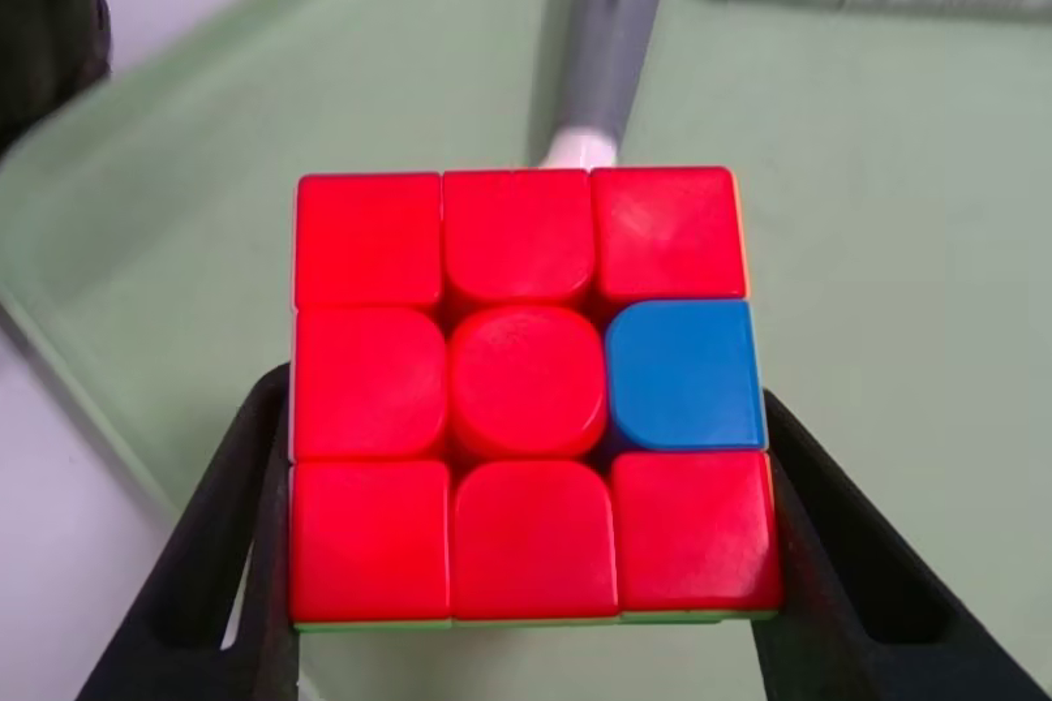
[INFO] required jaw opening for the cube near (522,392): 60 millimeters
